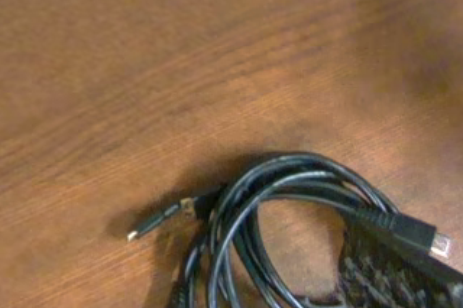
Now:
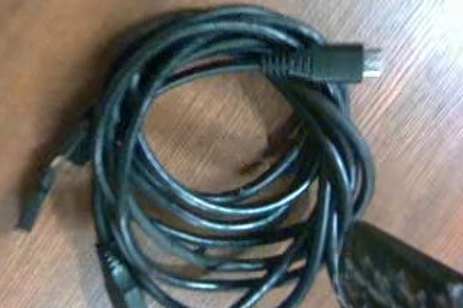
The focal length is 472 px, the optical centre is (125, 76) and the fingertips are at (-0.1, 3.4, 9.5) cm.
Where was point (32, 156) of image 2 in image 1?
[163, 195]
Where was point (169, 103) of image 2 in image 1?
[273, 215]
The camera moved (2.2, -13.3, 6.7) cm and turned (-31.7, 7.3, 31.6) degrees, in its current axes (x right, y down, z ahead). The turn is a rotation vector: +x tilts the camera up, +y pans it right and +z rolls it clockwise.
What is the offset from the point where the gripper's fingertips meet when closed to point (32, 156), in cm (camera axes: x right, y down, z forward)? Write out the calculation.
In image 1: (163, 195)
Lens distortion: small
Corrected for the turn = (163, 195) rotated by (31.7, -7.3, -31.6) degrees = (89, -82)
Parallax in y = -82 - 156 = -238 px
Pixels from centre = -82 - 76 = -158 px
Depth = (focal length * move down - pixels from centre * move ahead) / parallax = (472 * (-13.3) - (-158) * 6.7) / (-238) = (-6277.6 - (-1058.6)) / (-238) = -5219 / (-238) = 21.9 cm
Right of the camera = (x - centre x) * depth / focal length = (32 - 125) * 21.9 / 472 = -4.3 cm
Down from the camera = (y - centre y) * depth / focal length = (156 - 76) * 21.9 / 472 = 3.7 cm
From the fingertips = (right, down, depth) - fingertips = (-4.3, 3.7, 21.9) - (-0.1, 3.4, 9.5) = (-4.2, 0.3, 12.4) cm
Between the fingers? no
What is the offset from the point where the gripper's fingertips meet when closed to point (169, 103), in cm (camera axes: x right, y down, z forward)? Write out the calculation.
In image 1: (273, 215)
Lens distortion: small
Corrected for the turn = (273, 215) rotated by (31.7, -7.3, -31.6) degrees = (193, -124)
Parallax in y = -124 - 103 = -227 px
Pixels from centre = -124 - 76 = -200 px
Depth = (focal length * move down - pixels from centre * move ahead) / parallax = (472 * (-13.3) - (-200) * 6.7) / (-227) = (-6277.6 - (-1340)) / (-227) = -4937.6 / (-227) = 21.8 cm
Right of the camera = (x - centre x) * depth / focal length = (169 - 125) * 21.8 / 472 = 2.0 cm
Down from the camera = (y - centre y) * depth / focal length = (103 - 76) * 21.8 / 472 = 1.2 cm
From the fingertips = (right, down, depth) - fingertips = (2.0, 1.2, 21.8) - (-0.1, 3.4, 9.5) = (2.1, -2.2, 12.3) cm
Between the fingers? no
